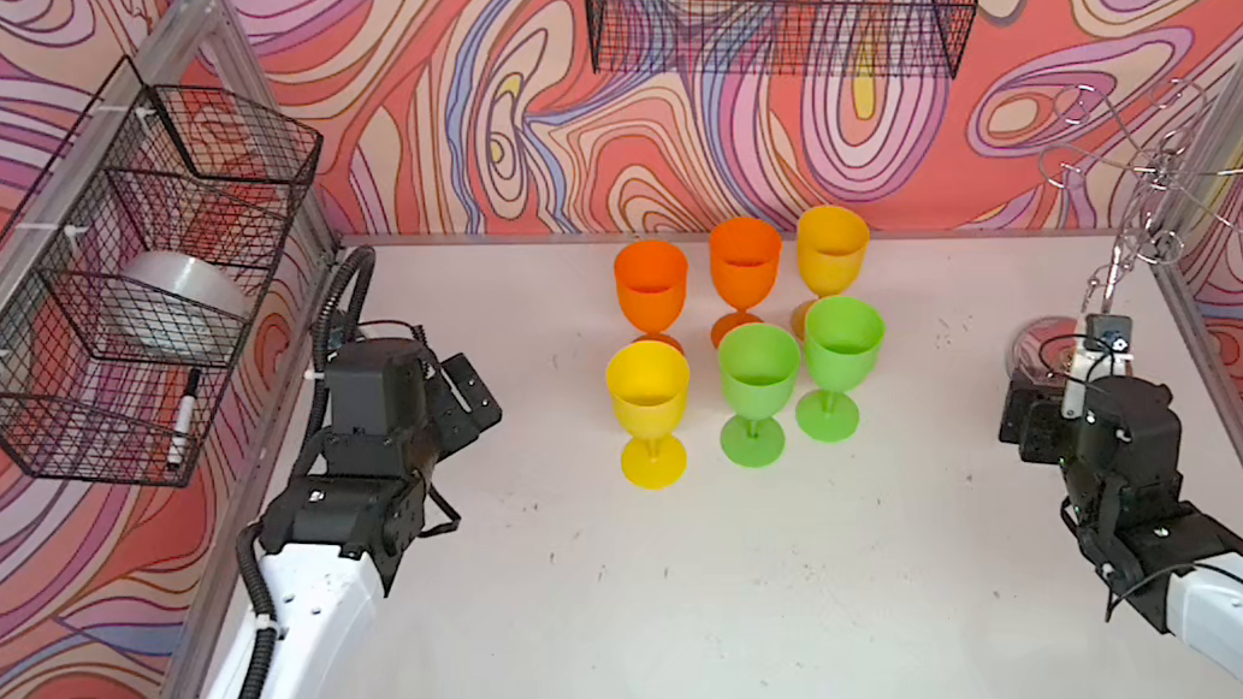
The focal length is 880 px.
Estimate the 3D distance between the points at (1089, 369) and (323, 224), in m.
1.004
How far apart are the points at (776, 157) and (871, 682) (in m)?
0.668
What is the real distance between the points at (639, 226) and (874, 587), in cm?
60.6
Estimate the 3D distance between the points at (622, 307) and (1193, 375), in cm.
71.2
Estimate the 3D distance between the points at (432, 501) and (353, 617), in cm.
19.4
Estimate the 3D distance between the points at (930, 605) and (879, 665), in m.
0.085
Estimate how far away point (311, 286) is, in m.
1.234
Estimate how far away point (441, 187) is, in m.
1.214
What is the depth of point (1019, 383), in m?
0.786
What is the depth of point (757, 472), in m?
1.006
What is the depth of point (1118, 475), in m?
0.654
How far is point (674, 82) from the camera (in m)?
1.100
